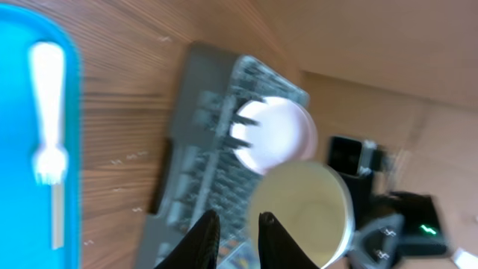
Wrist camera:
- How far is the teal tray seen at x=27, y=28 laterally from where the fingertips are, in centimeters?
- left 19.2 centimeters
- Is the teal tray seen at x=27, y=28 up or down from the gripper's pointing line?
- up
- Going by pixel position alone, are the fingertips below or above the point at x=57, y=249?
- above
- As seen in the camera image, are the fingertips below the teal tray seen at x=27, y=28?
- yes
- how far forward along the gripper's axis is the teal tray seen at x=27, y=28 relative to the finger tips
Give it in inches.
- roughly 6.6 inches
